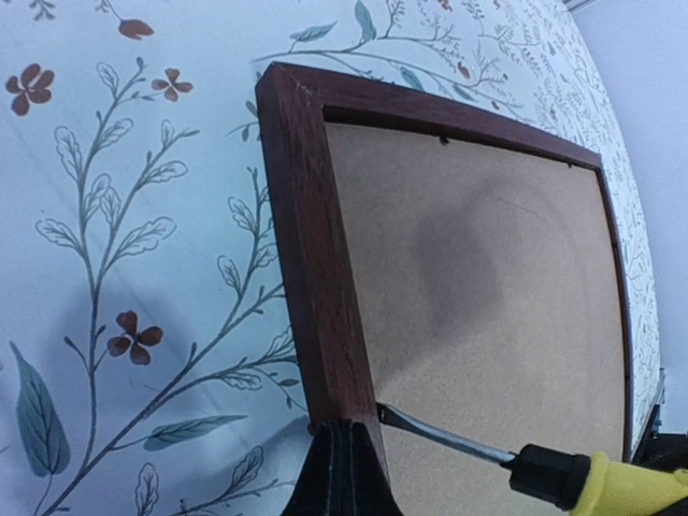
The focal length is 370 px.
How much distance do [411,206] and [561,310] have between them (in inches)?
5.24

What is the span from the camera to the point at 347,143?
12.2 cm

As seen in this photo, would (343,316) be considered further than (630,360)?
No

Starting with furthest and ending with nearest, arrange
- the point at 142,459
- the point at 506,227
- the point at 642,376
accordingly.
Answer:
the point at 642,376 → the point at 506,227 → the point at 142,459

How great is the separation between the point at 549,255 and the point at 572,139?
16.9cm

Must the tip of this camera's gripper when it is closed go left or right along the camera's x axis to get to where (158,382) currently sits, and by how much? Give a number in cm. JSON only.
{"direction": "left", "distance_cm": 4.8}

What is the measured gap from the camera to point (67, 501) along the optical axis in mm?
62

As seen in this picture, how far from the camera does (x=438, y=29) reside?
186 mm

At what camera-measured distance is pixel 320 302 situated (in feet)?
0.32

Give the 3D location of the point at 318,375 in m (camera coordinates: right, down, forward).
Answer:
(-0.006, 0.034, 0.097)

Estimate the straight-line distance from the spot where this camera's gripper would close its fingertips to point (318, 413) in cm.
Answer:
1.1

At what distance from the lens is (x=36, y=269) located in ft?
0.23

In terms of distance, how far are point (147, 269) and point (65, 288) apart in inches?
0.92

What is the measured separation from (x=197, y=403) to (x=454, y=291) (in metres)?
0.10

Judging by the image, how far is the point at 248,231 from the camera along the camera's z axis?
4.14 inches

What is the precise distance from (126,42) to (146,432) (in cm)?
11.6

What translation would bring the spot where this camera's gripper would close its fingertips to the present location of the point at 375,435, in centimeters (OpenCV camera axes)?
(1.0, 0.3, 0.7)

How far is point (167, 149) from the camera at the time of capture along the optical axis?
0.10 meters

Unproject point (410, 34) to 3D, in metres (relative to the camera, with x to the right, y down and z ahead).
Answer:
(0.037, -0.115, 0.168)

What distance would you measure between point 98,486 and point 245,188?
3.78 inches

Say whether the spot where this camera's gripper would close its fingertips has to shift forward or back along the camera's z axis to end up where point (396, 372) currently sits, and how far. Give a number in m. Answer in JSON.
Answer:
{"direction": "forward", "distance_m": 0.023}

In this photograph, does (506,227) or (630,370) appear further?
(630,370)

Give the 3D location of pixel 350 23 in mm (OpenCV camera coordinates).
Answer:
(5, -105, 145)

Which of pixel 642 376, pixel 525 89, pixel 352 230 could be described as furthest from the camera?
pixel 642 376

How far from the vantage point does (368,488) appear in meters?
0.06

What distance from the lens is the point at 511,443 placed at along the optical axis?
14.8 centimetres

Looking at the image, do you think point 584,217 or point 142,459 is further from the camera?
point 584,217
